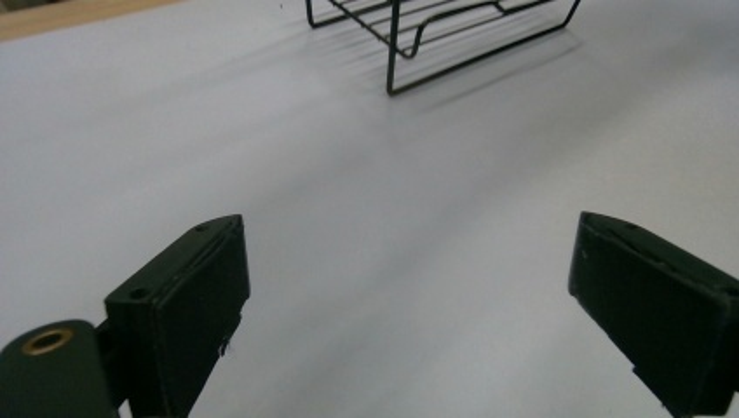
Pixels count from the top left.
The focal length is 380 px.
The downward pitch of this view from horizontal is 53 degrees.
